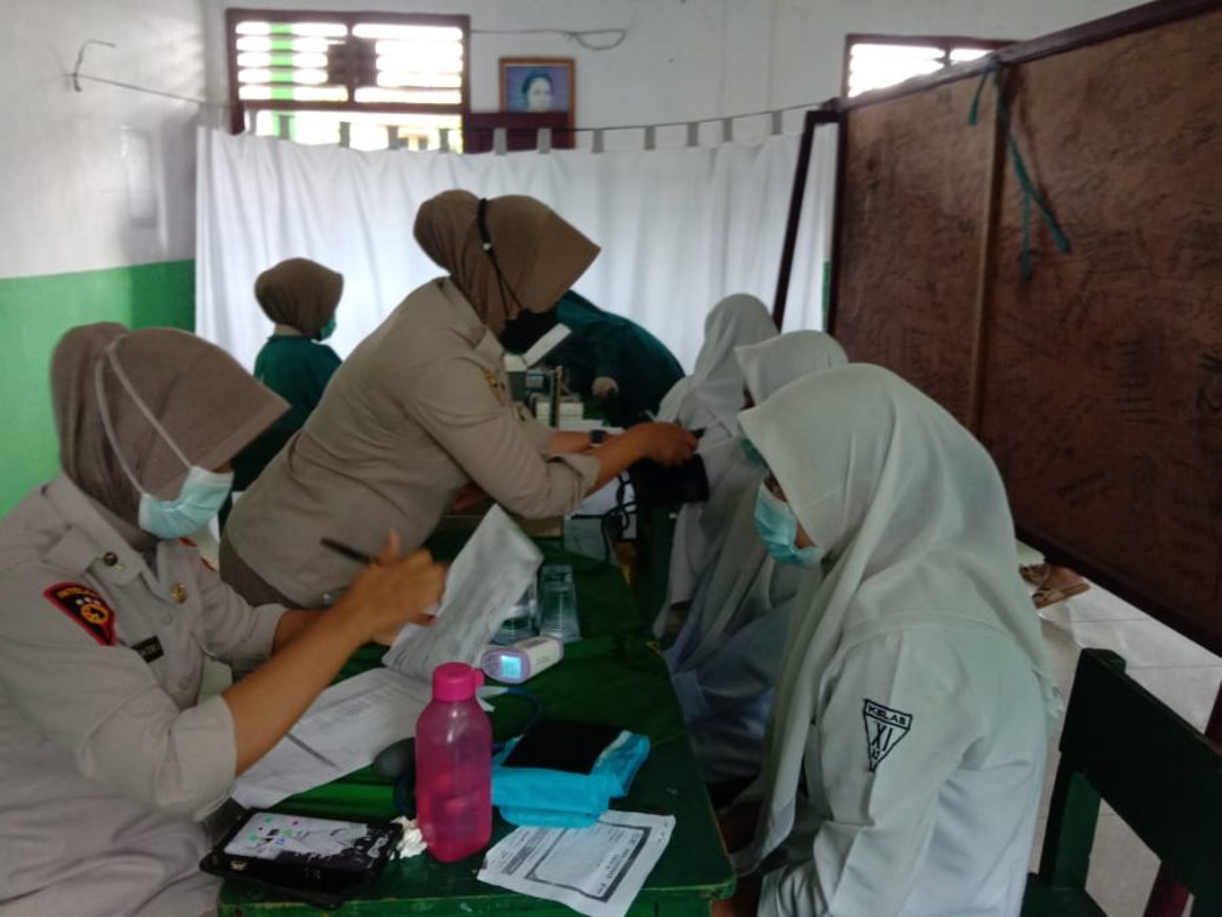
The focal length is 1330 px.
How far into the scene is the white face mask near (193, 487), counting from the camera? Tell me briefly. Maybe 1.46 m.
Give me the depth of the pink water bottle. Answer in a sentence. It's 1.45 m away.
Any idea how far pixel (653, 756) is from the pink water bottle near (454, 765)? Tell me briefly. 0.28 m or so.
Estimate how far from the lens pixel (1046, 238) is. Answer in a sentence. I'd estimate 2.06 m.
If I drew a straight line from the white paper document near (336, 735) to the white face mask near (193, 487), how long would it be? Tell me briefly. 0.39 m or so.
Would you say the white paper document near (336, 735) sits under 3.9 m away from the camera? Yep.
